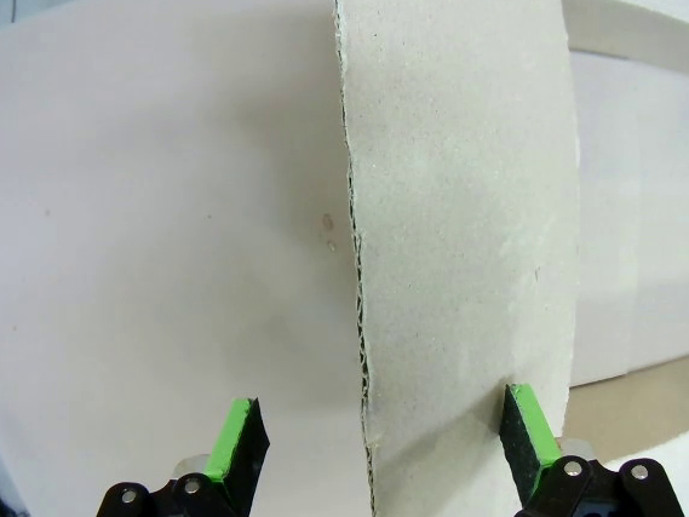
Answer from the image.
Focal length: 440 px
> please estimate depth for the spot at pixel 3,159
23.6 centimeters
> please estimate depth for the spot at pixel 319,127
25.3 centimeters
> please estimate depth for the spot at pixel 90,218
25.0 centimeters
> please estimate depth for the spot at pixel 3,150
23.5 centimeters
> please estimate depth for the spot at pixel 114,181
24.8 centimeters
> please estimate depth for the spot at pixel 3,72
22.4 centimeters
